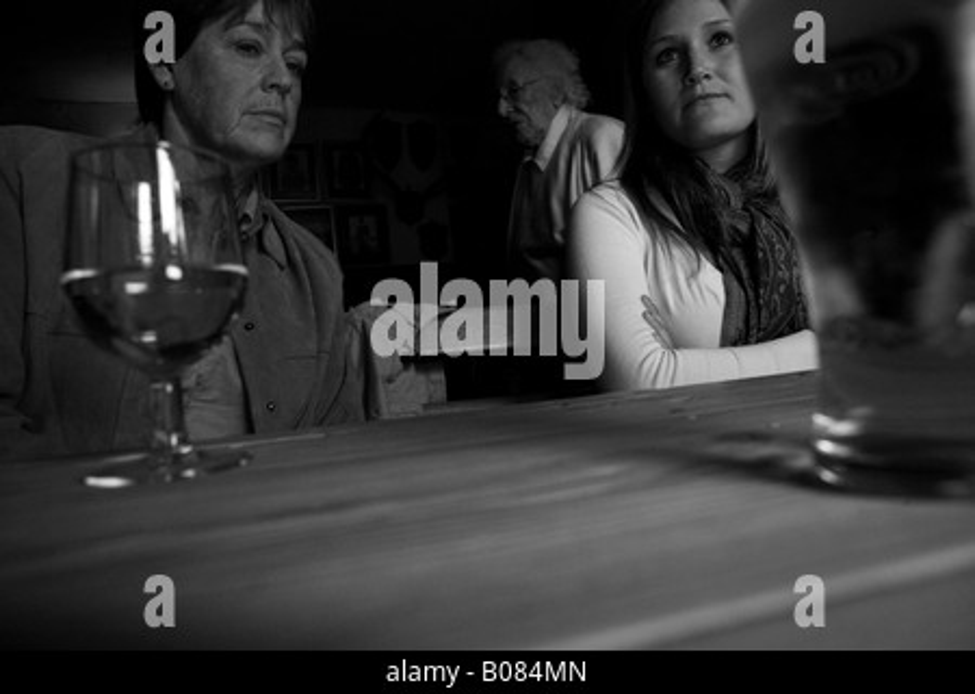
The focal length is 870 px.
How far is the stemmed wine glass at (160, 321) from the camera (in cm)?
35.8
